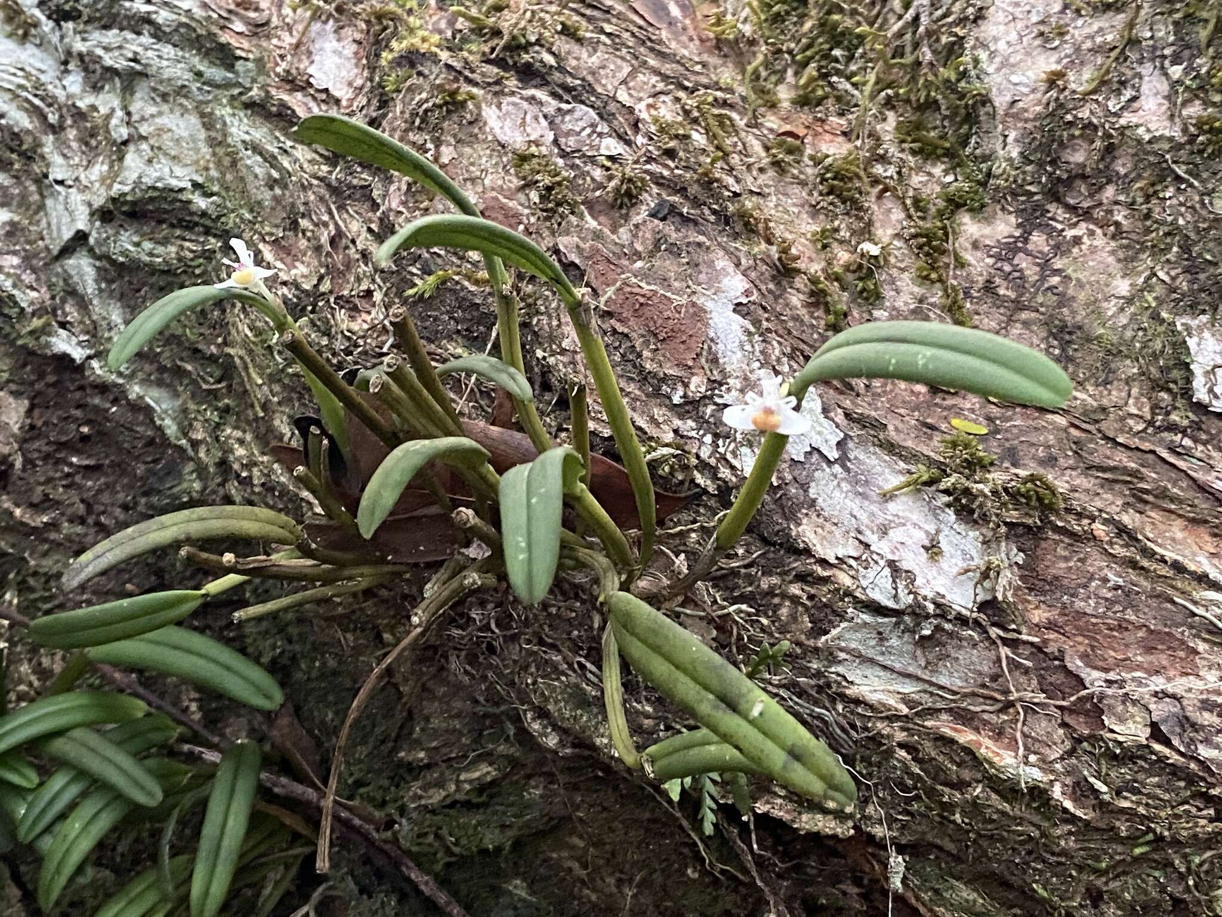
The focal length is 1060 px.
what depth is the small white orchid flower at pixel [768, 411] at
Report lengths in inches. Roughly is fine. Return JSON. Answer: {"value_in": 7}
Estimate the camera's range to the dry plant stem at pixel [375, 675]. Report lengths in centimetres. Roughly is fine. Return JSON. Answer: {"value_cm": 23}
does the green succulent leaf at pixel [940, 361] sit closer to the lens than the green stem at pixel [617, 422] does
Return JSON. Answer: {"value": true}
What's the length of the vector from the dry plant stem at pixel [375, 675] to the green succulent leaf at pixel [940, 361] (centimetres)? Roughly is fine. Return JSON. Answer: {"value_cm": 13}
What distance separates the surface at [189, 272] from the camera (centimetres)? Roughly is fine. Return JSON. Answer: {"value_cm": 28}
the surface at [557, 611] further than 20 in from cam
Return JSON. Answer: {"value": false}
